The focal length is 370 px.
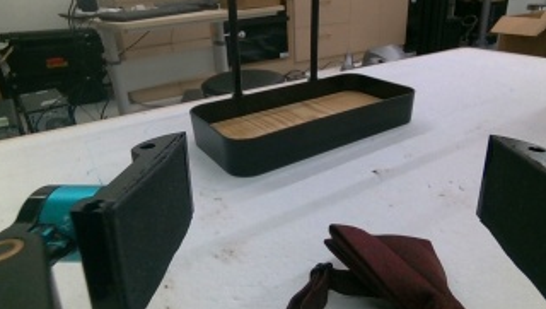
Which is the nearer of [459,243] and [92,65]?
[459,243]

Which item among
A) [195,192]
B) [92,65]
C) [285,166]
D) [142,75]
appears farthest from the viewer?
[92,65]

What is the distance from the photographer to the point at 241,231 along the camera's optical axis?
22.0cm

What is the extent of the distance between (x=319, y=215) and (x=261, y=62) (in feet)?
7.29

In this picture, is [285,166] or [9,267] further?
[285,166]

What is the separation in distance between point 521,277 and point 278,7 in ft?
5.62

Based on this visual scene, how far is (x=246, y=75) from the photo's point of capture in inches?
57.31

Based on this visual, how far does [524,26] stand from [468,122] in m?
2.06

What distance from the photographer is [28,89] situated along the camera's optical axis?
2523mm

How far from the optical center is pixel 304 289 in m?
0.16

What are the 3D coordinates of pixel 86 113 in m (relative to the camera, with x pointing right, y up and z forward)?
(-1.230, 0.274, 2.525)

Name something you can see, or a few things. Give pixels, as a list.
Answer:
- maroon bow tie (398, 282)

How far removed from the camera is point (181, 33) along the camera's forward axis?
2.31 meters

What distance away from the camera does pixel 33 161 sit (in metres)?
0.32

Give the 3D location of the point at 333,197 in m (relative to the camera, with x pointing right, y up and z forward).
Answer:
(0.041, -0.028, 0.246)

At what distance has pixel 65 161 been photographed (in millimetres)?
320

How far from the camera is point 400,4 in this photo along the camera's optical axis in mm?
3172

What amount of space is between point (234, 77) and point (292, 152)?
109 mm
